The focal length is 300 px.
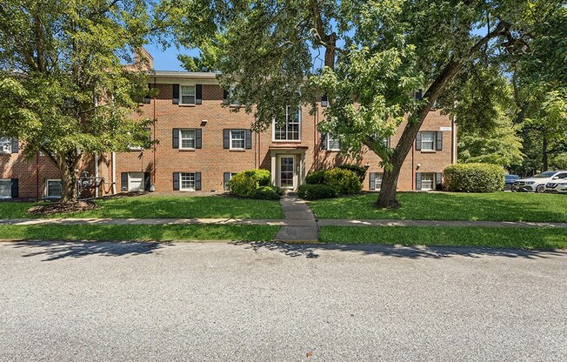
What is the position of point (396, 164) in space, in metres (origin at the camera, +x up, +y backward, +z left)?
(0.61, -11.28, -4.33)

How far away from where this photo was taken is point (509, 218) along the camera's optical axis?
32.1 ft

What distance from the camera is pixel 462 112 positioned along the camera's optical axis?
558 inches

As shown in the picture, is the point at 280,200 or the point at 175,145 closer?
the point at 280,200

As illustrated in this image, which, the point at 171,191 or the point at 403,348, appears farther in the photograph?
the point at 171,191

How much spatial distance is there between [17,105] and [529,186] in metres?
26.6

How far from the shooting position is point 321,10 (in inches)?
381

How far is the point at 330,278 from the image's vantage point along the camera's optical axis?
15.6ft

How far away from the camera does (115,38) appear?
32.4ft

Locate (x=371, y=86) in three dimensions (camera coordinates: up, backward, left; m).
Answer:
(2.02, -6.34, -1.89)

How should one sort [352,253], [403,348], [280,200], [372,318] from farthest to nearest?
[280,200] > [352,253] > [372,318] > [403,348]

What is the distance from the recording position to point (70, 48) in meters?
10.0

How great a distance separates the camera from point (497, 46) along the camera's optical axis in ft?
31.6

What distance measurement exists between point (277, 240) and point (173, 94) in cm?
1469

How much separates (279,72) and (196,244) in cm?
776

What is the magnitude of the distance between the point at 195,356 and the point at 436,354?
2.22m

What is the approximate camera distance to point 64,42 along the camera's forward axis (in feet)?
32.8

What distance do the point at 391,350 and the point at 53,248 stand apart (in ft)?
24.2

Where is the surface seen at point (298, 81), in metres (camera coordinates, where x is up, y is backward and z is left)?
(4.11, -12.20, -0.63)

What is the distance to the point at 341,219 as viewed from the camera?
9750 mm

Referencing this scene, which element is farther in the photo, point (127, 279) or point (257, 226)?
point (257, 226)

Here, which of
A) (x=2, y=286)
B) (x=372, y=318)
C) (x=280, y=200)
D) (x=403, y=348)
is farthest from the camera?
(x=280, y=200)

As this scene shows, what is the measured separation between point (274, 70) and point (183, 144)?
9.68m
